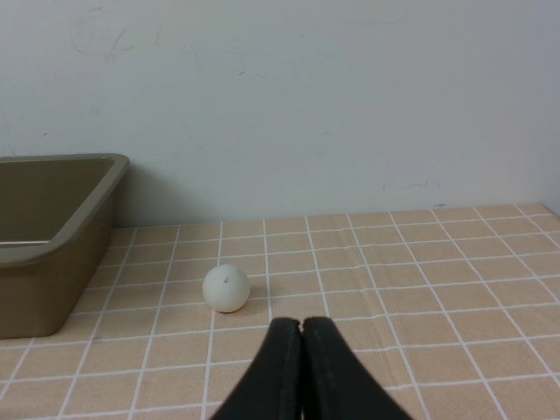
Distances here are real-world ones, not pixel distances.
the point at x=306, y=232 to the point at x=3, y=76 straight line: 34.5 cm
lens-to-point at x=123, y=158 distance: 54.8 cm
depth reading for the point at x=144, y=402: 35.7 cm
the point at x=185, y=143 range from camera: 57.1 cm
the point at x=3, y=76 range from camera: 53.8 cm
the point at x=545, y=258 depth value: 49.6 cm
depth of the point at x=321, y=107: 55.6 cm
